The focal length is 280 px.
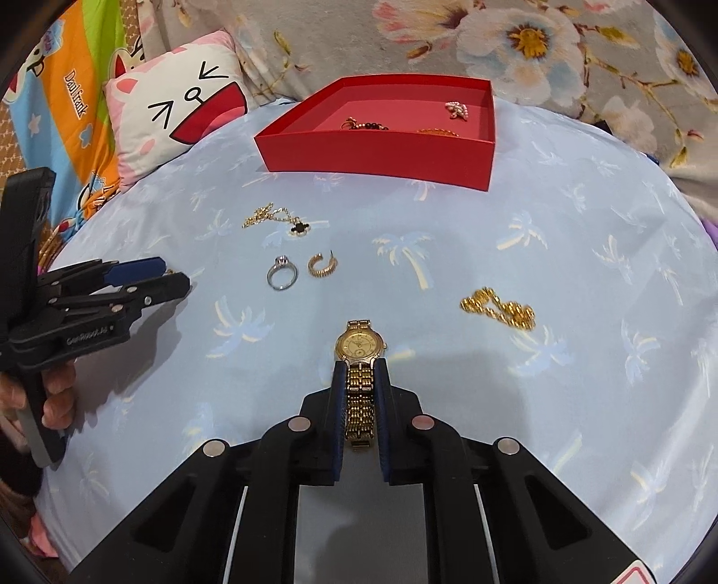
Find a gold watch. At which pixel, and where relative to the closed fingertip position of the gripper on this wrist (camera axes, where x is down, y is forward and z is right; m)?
(360, 346), offset (-0.015, 0.001, -0.001)

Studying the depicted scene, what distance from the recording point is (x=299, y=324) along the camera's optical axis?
0.151 meters

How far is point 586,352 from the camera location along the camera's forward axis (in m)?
0.115

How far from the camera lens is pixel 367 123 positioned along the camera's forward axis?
1.009 ft

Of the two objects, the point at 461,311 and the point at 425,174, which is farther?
the point at 425,174

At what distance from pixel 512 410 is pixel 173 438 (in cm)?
17.4

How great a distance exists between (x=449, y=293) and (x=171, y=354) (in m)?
0.177

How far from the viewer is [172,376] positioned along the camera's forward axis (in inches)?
5.39

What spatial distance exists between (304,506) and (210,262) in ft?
0.607

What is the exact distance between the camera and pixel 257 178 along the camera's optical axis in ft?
0.924

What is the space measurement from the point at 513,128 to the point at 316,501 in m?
0.418

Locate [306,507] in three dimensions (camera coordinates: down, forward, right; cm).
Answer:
(8.7, 9.2, -2.3)

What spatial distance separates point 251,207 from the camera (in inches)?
9.46

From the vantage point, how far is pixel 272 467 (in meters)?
0.060

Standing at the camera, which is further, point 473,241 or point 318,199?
point 318,199

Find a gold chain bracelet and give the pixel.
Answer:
(498, 310)

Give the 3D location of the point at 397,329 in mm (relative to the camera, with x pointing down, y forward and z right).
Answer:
(14, 142, 19)

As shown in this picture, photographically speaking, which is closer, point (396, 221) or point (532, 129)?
point (396, 221)

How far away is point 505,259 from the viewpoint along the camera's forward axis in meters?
0.163
